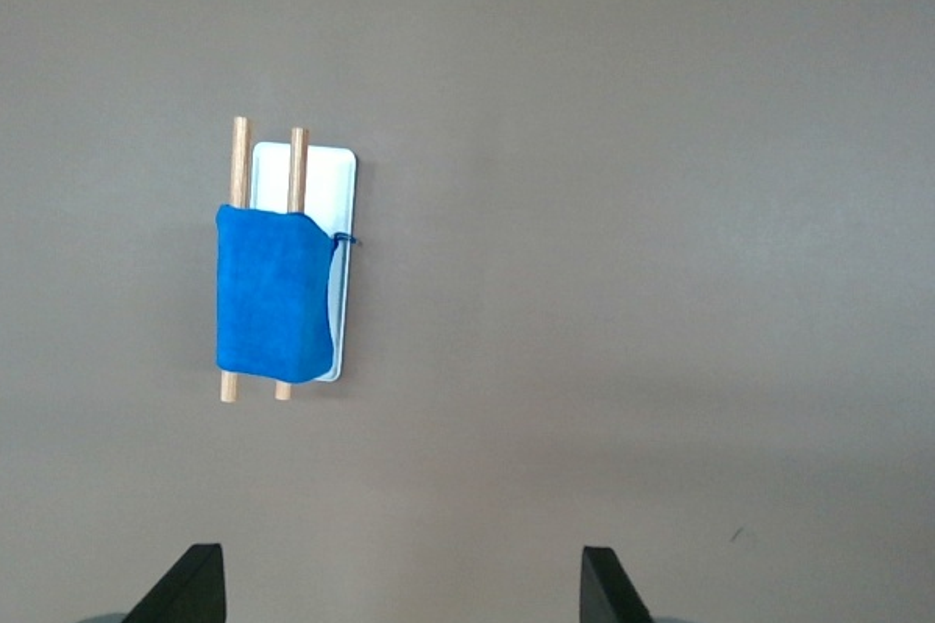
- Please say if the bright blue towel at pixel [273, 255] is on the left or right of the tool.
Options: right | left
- left
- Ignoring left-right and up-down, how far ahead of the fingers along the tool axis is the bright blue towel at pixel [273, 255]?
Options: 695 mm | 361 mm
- 361 mm
